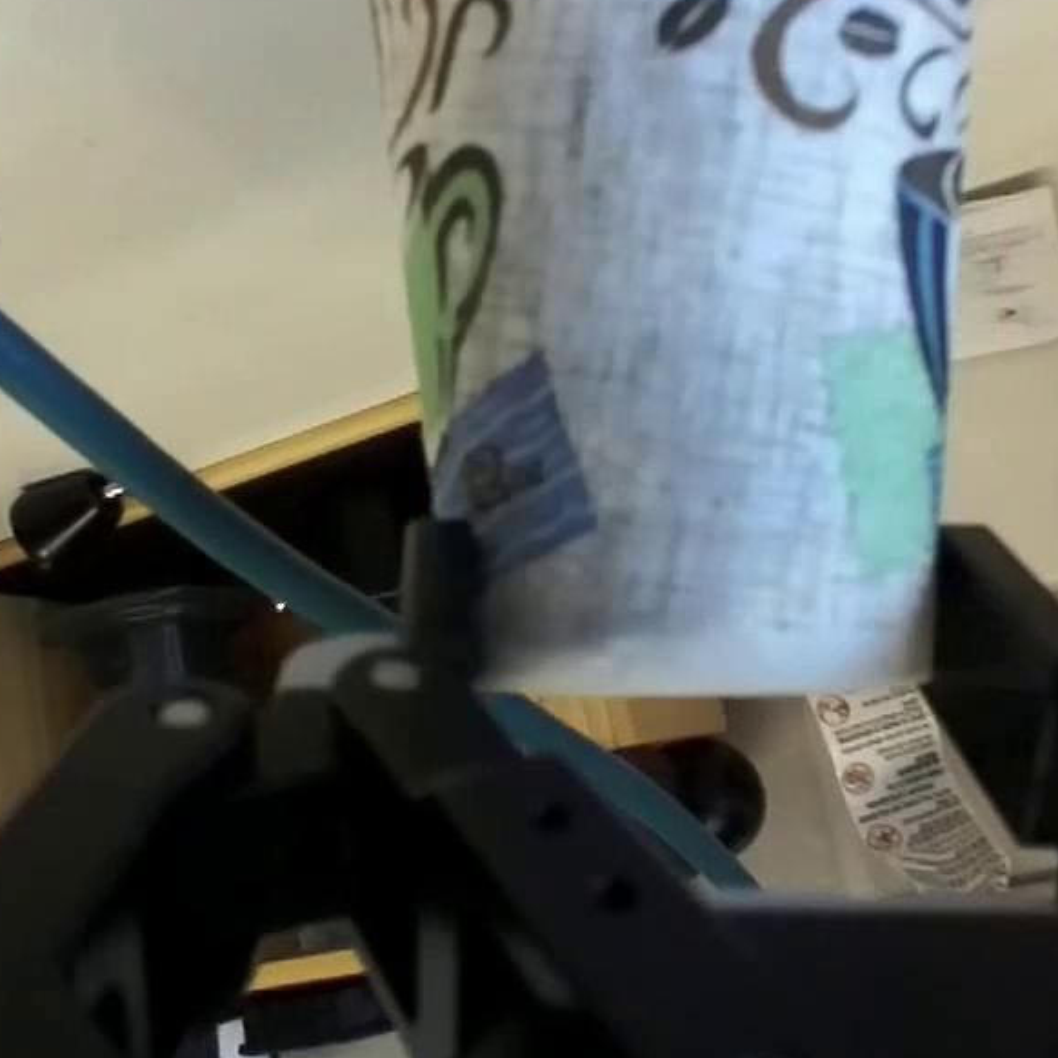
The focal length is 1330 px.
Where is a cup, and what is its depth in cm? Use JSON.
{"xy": [693, 271], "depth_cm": 14.6}
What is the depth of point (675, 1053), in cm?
7.2
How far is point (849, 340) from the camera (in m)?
0.148
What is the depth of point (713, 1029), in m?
0.073
